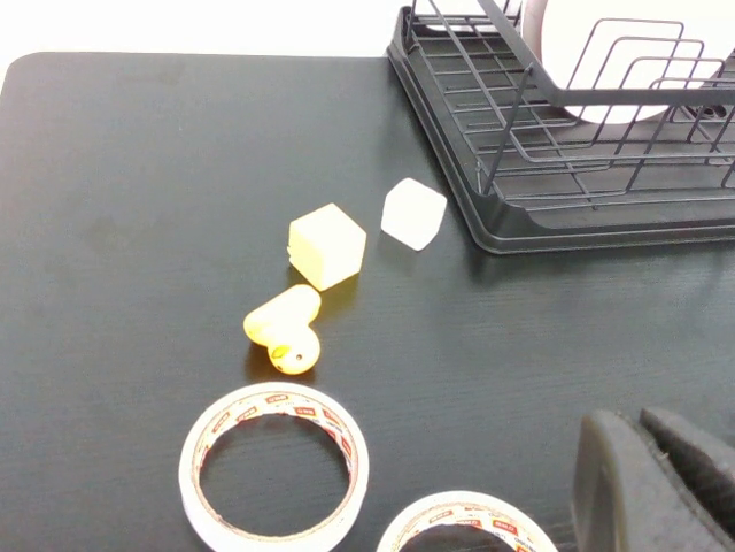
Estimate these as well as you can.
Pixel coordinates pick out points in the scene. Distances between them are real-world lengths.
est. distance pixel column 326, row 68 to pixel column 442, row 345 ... 35.3cm
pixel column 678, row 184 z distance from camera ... 57.8cm
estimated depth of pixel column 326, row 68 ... 67.6cm
